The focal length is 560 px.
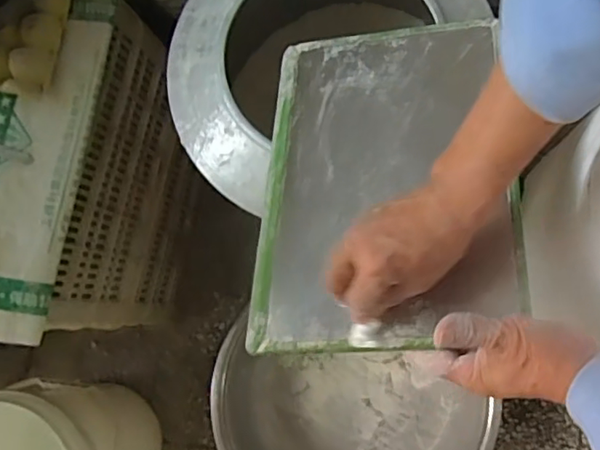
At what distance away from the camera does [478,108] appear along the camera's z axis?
354mm

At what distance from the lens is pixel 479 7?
566mm

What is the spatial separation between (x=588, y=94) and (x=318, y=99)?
29.6 cm

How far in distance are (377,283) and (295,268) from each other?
0.394ft

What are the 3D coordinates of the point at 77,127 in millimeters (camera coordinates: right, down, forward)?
(-282, -128, 785)

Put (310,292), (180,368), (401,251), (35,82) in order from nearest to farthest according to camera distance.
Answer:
1. (401,251)
2. (310,292)
3. (35,82)
4. (180,368)

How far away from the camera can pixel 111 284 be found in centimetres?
97.6

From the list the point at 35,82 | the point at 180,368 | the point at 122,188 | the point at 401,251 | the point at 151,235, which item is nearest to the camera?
the point at 401,251

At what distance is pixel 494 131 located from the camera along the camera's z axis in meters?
0.338

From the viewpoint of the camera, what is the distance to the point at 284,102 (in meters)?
0.574

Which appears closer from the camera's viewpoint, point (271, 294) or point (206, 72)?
point (271, 294)

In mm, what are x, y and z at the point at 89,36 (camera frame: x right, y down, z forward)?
(-270, -251, 793)

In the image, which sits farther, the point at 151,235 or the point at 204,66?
the point at 151,235

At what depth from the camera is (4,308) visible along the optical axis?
761 millimetres

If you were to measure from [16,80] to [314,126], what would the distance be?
0.432 meters

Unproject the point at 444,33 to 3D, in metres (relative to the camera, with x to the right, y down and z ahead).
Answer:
(0.147, -0.193, 0.540)

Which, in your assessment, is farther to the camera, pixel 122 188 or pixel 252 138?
pixel 122 188

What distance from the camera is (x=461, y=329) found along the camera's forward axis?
0.374 m

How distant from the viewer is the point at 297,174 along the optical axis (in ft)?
1.718

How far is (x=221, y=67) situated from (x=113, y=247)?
0.476m

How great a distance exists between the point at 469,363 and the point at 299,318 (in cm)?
14.2

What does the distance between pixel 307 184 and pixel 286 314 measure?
122 mm

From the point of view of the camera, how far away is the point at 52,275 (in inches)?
30.19
